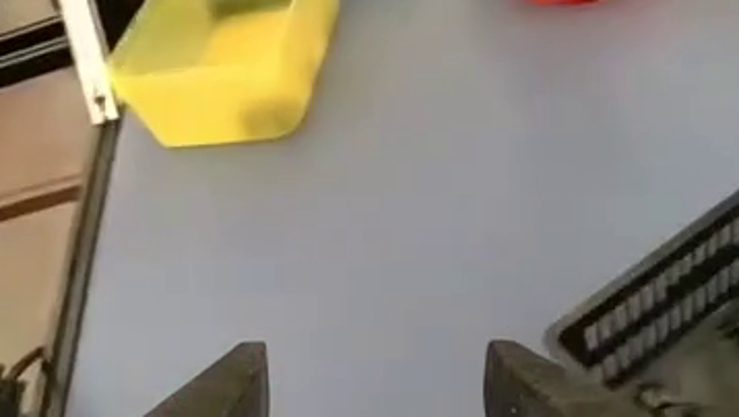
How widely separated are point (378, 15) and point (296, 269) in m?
0.26

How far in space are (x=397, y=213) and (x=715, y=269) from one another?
0.17 metres

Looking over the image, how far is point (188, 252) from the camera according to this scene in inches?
16.16

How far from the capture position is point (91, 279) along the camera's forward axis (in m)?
0.42

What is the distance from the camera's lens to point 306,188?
42.4cm

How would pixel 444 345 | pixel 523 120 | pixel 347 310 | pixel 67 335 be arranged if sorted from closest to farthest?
pixel 444 345, pixel 347 310, pixel 67 335, pixel 523 120

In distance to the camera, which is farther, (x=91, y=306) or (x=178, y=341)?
(x=91, y=306)

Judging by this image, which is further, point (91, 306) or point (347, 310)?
point (91, 306)

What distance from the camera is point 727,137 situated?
0.37 metres

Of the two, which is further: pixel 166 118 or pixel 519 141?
pixel 166 118

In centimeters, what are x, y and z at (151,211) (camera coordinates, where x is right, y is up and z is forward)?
(-14.8, -0.2, 44.8)

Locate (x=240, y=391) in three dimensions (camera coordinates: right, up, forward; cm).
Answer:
(-1.6, -2.3, 8.2)

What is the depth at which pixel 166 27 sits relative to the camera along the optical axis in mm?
531

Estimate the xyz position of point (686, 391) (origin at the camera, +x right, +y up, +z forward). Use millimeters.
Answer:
(128, -74, 278)

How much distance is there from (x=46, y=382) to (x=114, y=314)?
0.179 feet

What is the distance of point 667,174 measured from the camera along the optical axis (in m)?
0.36

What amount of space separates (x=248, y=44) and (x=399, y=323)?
31.7 centimetres

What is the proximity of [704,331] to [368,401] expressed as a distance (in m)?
0.15

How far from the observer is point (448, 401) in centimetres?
30.0

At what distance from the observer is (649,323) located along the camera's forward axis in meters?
0.28

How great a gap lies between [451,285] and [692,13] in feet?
0.83

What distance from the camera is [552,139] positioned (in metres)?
0.40

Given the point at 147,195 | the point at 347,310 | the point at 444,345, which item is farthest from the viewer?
the point at 147,195
